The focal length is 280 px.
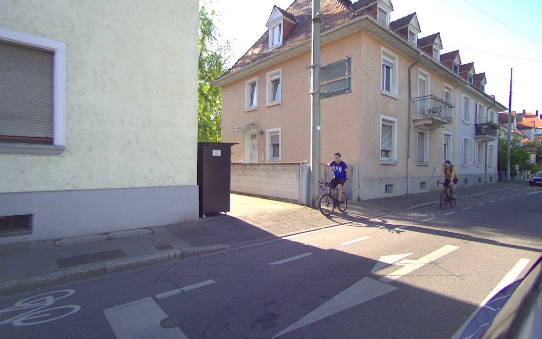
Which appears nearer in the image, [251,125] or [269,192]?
[269,192]

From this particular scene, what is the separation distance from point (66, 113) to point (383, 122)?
12.6 meters

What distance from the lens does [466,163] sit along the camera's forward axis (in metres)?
21.3

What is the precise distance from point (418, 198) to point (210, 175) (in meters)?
10.0

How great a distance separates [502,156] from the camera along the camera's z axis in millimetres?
30943

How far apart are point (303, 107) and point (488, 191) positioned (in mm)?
13328

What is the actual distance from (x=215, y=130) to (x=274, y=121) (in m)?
13.0

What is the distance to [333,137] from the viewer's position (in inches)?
520

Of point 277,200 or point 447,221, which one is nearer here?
point 447,221

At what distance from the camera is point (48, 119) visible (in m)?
5.40

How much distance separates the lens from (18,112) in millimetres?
5110

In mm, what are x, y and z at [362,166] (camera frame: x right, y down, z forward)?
(4124, 0, 12209)

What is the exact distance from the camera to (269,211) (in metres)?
8.45

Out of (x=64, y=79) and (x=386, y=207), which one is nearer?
(x=64, y=79)

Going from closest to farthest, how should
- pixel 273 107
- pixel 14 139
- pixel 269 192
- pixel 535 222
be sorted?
pixel 14 139, pixel 535 222, pixel 269 192, pixel 273 107

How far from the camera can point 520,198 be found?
14301 mm

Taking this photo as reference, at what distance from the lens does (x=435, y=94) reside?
17.3m

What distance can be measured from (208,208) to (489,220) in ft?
26.7

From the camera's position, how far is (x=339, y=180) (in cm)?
920

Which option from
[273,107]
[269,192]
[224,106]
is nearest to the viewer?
[269,192]

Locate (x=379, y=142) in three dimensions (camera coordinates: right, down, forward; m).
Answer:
(5.26, -1.07, 13.11)

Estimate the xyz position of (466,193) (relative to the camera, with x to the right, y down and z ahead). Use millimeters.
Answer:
(11232, 1467, 15812)

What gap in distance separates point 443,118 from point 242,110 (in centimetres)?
1202
